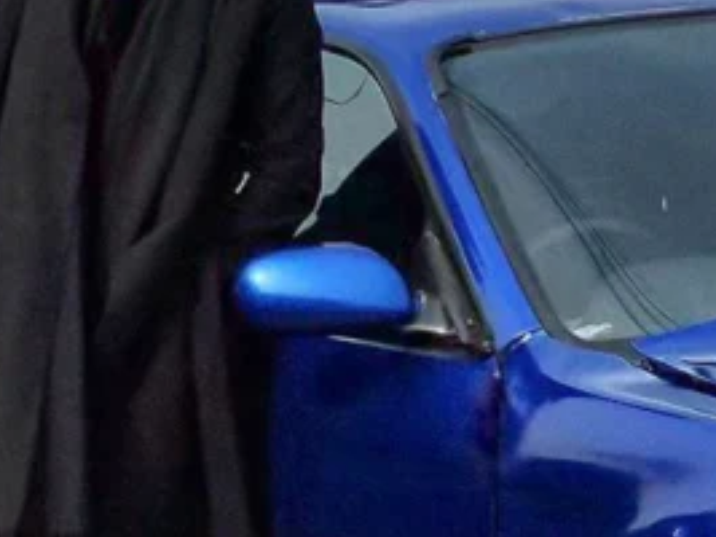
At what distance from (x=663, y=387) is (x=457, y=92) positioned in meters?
0.82

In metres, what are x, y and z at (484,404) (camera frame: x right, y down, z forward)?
(0.17, 0.18, 5.37)

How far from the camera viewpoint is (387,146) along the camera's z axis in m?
5.84

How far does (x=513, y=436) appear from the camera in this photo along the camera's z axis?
17.3 ft

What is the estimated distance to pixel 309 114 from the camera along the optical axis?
5.63 m

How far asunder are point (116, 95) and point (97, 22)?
0.11 m

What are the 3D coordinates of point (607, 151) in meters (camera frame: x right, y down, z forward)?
(0.35, -0.17, 5.70)

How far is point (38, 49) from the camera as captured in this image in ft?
18.4

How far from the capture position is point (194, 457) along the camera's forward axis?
563 centimetres

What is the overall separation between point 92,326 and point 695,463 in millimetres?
1002

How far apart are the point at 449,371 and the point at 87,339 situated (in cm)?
50

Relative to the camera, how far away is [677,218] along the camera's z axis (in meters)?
5.60

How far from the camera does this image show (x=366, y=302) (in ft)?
17.6

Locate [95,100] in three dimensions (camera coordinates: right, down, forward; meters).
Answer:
(-0.36, -0.23, 5.63)

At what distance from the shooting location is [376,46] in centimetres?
597

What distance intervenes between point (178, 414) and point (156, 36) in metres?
0.53

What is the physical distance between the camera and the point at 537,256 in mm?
5529

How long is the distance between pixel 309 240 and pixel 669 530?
1194 mm
